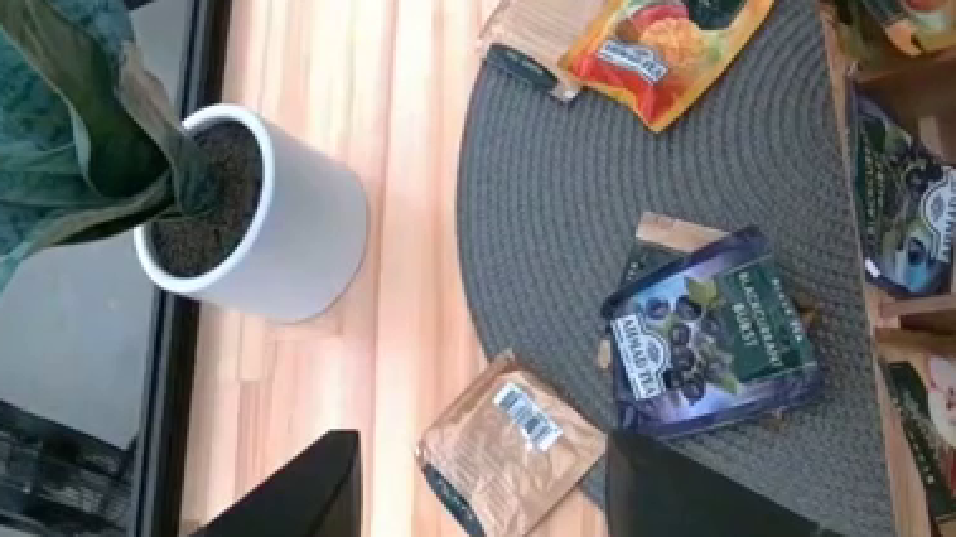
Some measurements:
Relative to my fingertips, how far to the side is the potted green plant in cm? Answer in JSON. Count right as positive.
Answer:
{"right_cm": -15.3}
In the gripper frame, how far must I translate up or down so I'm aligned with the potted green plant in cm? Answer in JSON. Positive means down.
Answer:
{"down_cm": -1.9}
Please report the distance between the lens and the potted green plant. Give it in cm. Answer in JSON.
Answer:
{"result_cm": 31.8}
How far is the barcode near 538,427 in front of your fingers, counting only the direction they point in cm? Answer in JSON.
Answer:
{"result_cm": 20.7}
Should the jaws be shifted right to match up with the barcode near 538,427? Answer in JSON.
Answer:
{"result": true}
